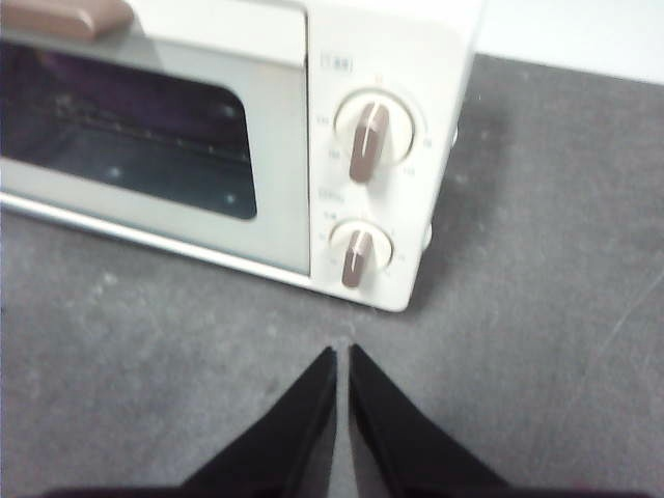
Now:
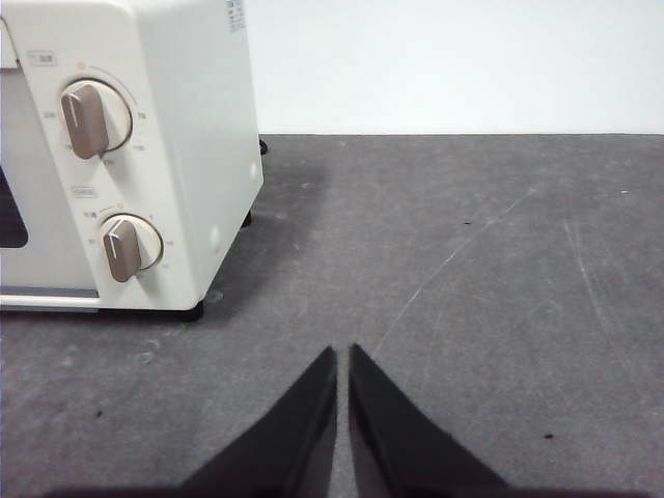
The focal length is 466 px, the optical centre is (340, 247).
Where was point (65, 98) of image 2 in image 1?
[363, 128]
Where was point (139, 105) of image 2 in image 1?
[429, 131]
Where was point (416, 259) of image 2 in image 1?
[619, 275]
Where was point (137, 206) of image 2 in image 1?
[381, 219]
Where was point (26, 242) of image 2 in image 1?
[254, 216]
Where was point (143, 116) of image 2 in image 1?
[428, 144]
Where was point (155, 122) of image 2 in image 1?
[439, 153]
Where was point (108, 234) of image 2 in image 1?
[352, 250]
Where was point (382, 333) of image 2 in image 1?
[583, 371]
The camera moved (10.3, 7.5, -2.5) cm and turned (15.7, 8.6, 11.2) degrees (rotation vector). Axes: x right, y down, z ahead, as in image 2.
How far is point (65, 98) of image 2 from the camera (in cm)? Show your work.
In image 1: (363, 128)
Lens distortion: small
Corrected for the turn = (363, 128) rotated by (-15.7, -8.6, -11.2) degrees = (283, 262)
Shift in x = 283 − 65 = 218 px
Pixels from centre = 283 − 340 = -57 px
Depth = (focal length × move right − pixels from centre × move ahead) ÷ shift = (466 × 10.3 − (-57) × (-2.5)) ÷ 218 = (4799.8 − 142.5) ÷ 218 = 4657.3 ÷ 218 = 21.4 cm
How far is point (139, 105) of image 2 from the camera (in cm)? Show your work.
In image 1: (429, 131)
Lens distortion: small
Corrected for the turn = (429, 131) rotated by (-15.7, -8.6, -11.2) degrees = (346, 254)
Shift in x = 346 − 139 = 207 px
Pixels from centre = 346 − 340 = 6 px
Depth = (focal length × move right − pixels from centre × move ahead) ÷ shift = (466 × 10.3 − 6 × (-2.5)) ÷ 207 = (4799.8 − (-15)) ÷ 207 = 4814.8 ÷ 207 = 23.3 cm
